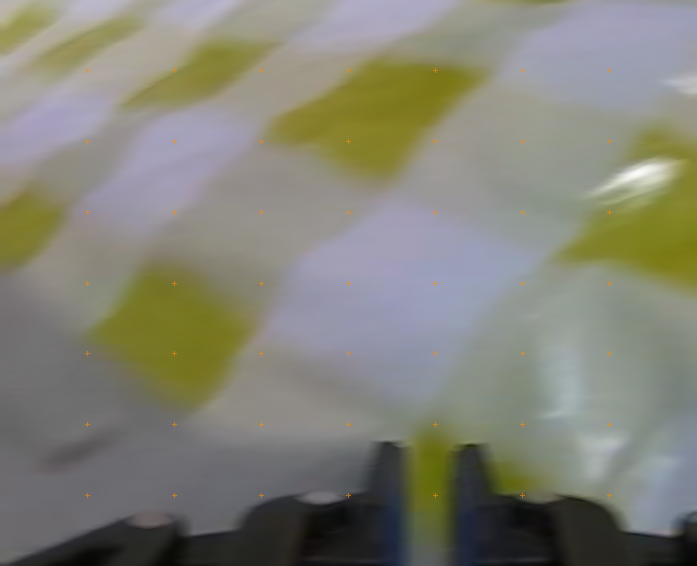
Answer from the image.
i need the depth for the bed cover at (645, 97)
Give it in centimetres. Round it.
22 cm.

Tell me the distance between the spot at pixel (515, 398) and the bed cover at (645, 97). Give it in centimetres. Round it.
11 cm.

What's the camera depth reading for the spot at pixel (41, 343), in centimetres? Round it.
23 cm.

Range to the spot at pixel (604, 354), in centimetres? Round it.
17 cm.

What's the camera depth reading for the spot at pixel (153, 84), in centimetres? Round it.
34 cm.

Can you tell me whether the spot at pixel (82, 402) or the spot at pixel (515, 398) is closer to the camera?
The spot at pixel (515, 398).

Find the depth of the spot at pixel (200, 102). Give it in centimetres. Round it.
30 cm.

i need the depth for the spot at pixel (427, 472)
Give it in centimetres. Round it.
16 cm.

